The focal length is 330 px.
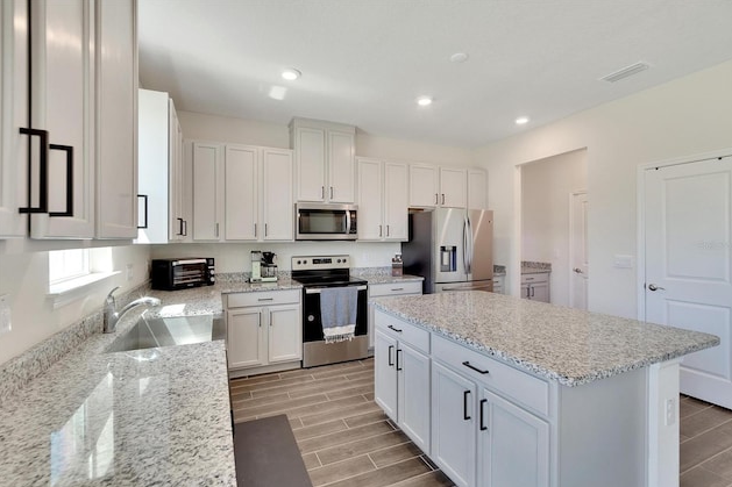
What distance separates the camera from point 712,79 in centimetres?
261

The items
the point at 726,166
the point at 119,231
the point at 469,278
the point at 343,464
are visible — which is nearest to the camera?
the point at 119,231

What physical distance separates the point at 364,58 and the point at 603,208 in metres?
2.75

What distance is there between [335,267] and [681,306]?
3.32m

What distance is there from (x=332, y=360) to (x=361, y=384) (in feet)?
1.86

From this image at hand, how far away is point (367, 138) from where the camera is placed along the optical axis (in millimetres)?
4375

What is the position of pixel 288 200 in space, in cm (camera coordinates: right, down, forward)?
(-85, -47, 364)

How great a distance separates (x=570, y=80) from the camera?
2819 millimetres

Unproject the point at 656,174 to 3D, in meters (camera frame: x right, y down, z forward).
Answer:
(2.58, -0.61, 2.94)

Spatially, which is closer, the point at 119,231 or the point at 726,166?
the point at 119,231

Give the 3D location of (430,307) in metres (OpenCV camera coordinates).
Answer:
(0.42, 0.42, 2.17)

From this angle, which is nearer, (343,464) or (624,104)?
(343,464)

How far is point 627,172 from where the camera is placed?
3152 millimetres

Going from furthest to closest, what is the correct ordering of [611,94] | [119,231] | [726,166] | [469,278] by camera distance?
[469,278], [611,94], [726,166], [119,231]

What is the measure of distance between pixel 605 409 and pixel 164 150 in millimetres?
2812

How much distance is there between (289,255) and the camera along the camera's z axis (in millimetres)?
3946

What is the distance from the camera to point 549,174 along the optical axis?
17.8 feet

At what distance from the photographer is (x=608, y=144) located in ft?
10.8

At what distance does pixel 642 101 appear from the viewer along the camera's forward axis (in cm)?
302

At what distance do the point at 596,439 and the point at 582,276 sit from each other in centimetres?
430

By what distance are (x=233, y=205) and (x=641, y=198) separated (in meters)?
3.91

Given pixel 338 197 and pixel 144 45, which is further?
pixel 338 197

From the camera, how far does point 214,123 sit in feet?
12.0
